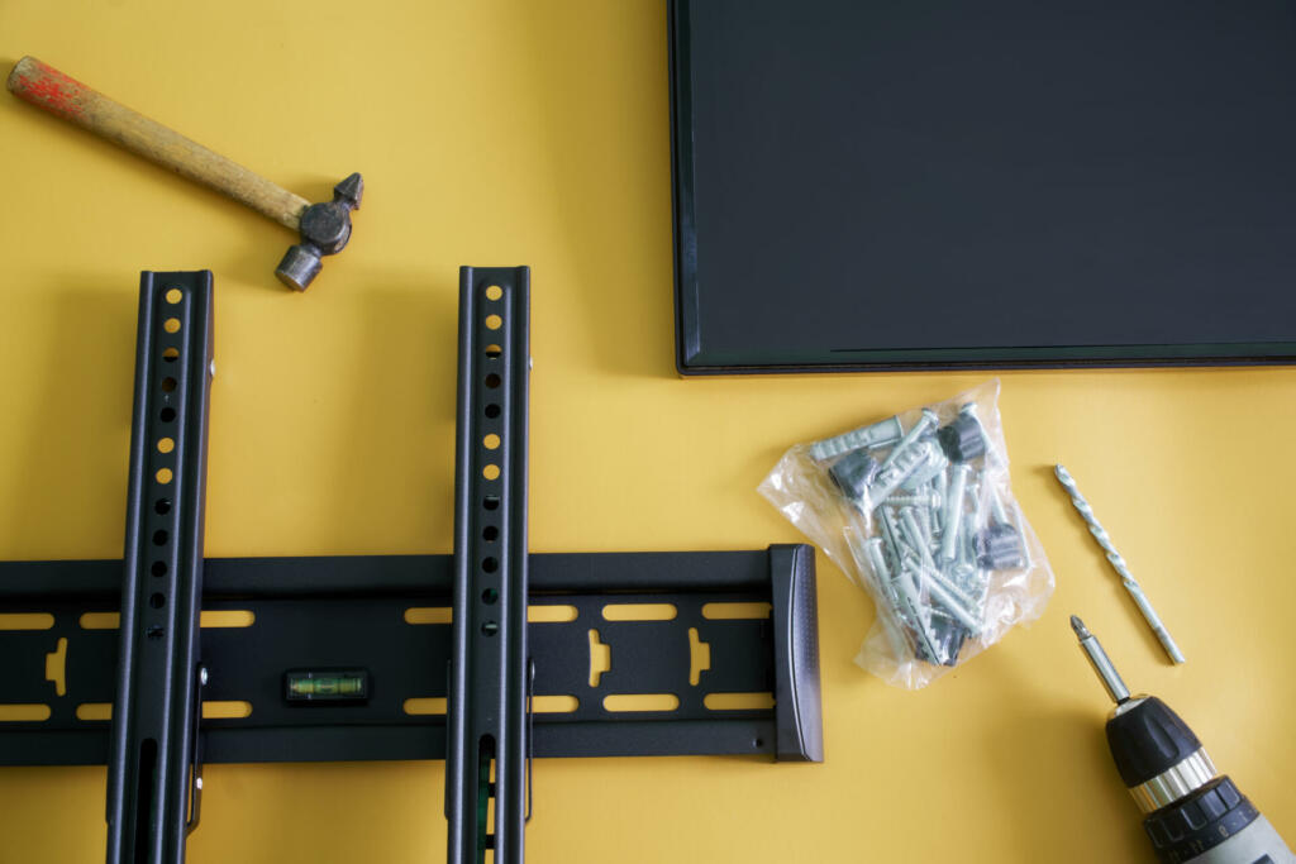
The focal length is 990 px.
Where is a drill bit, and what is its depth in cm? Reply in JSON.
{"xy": [1119, 563], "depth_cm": 58.8}
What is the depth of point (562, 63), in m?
0.644
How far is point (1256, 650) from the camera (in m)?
0.584
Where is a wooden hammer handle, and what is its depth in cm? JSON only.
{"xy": [149, 141], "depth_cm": 60.7}
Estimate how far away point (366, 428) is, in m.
0.600
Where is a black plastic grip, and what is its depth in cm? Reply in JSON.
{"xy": [1148, 741], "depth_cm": 52.8}
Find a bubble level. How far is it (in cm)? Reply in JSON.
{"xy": [327, 686], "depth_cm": 55.8}
